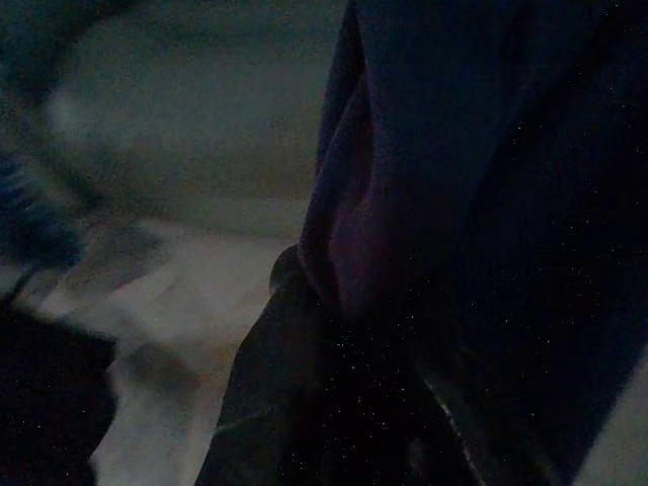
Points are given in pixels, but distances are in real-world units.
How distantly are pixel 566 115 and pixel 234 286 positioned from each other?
0.812 meters

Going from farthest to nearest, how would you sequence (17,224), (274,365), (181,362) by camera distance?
(181,362) > (17,224) > (274,365)

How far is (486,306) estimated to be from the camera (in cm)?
8.6

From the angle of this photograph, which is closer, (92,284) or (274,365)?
(274,365)

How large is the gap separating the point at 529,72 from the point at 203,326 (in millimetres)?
823

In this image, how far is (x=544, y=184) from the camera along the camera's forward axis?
0.082 m

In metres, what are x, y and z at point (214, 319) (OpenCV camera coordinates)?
(-0.227, 0.152, 0.818)

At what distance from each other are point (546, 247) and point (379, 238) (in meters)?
0.047

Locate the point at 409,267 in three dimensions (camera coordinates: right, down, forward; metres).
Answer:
(0.012, 0.004, 0.062)

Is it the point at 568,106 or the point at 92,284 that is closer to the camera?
the point at 568,106

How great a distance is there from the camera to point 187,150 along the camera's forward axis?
55.8cm

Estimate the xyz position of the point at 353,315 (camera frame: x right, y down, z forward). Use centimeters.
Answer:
(0.4, 1.1, 6.3)

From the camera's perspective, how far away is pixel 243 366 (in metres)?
0.061

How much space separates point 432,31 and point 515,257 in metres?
0.051

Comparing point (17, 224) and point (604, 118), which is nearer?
point (604, 118)

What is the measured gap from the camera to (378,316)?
0.062 meters

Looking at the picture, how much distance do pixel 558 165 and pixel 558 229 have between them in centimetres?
1.3

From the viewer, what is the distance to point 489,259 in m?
0.083

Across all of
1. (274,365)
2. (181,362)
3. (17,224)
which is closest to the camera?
(274,365)

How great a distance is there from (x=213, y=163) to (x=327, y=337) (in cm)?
54.2

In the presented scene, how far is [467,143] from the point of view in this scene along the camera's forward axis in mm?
59

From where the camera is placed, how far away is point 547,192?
83 millimetres

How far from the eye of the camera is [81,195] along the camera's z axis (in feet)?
2.996
